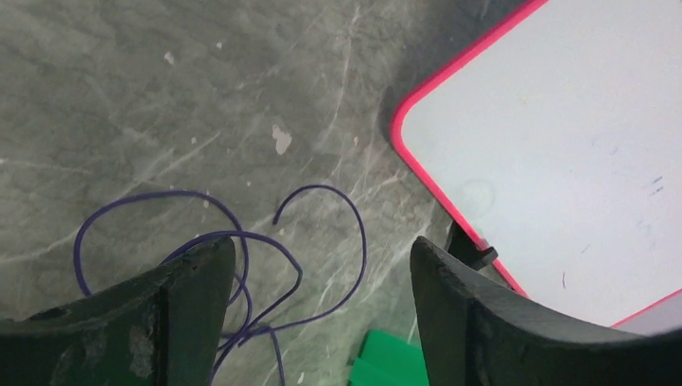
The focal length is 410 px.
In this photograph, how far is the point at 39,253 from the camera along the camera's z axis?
0.136m

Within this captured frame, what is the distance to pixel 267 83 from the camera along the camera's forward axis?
19.1 cm

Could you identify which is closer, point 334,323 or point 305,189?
point 305,189

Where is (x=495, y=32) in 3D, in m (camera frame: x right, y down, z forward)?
(0.080, -0.083, 0.211)

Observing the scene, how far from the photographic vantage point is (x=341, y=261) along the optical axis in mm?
243

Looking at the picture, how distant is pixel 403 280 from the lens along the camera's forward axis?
0.293 meters

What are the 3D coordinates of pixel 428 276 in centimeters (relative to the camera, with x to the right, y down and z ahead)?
(2.5, 2.4, 11.8)

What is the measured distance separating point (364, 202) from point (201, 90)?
0.394 ft

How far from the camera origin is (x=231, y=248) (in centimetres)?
14.4

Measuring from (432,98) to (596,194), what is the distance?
173 millimetres

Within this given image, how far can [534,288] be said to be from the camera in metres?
0.373

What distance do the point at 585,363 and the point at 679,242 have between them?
443mm

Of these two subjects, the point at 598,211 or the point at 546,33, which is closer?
the point at 546,33

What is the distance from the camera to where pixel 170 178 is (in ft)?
0.539

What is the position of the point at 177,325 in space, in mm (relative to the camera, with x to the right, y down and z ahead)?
(-39, 31, 96)

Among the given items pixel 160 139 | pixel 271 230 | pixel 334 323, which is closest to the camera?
pixel 160 139

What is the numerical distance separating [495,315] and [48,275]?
0.472ft

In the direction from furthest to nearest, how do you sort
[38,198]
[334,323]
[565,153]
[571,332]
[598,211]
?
[598,211], [565,153], [334,323], [38,198], [571,332]

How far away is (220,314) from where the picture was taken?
0.132 m

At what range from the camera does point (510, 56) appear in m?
0.222

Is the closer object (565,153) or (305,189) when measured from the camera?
(305,189)

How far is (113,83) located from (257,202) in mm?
79

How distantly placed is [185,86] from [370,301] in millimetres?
175
